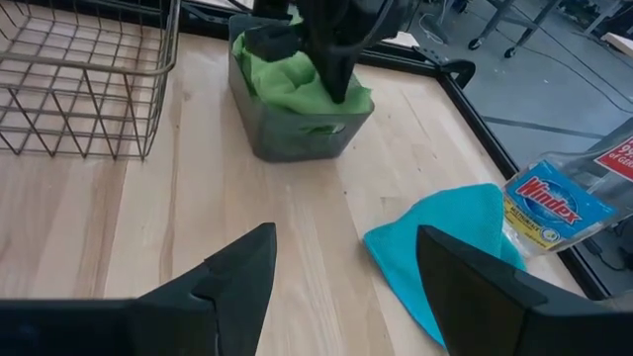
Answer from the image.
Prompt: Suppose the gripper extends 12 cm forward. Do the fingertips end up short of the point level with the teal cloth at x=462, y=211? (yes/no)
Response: Yes.

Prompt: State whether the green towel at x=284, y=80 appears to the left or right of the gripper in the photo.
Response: left

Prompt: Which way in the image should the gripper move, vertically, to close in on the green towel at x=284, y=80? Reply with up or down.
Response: up

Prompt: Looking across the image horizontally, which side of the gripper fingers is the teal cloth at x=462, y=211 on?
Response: right

